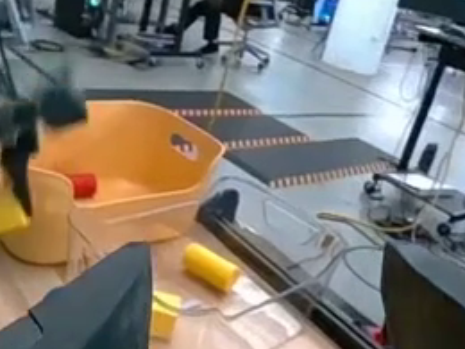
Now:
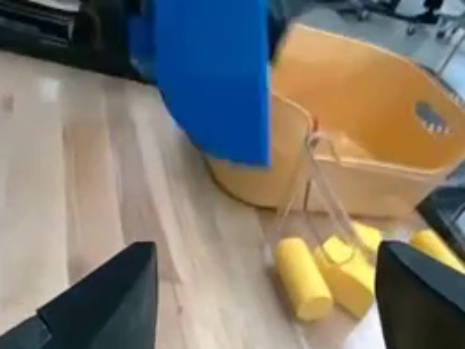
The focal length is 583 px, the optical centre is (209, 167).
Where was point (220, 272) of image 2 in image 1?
hidden
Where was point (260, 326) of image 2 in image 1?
out of view
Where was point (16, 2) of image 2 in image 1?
out of view
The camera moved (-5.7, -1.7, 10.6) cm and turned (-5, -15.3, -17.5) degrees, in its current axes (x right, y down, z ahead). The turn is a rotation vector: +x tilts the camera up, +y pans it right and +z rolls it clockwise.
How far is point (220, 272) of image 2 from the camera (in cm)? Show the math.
Match in image 1: hidden, so can't triangulate
Depth ≈ 45.6 cm
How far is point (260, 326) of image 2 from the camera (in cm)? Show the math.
Match in image 1: out of view, so can't triangulate
Depth ≈ 42.7 cm
